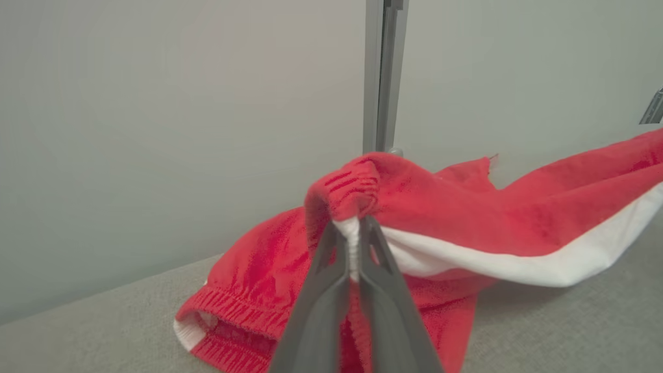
The surface at column 233, row 67 — depth in centimetres? Answer: ~38.1 cm.
Can you see whether the surface at column 101, row 63 or the surface at column 43, row 253 is farther from the camera? Answer: The surface at column 43, row 253.
How far is the surface at column 124, row 40 from where the picture was taken in centimetres? Answer: ~32.3 cm.
Distance, the surface at column 88, row 36 to the surface at column 4, row 151 in centimetres? Answer: ~14.4 cm.
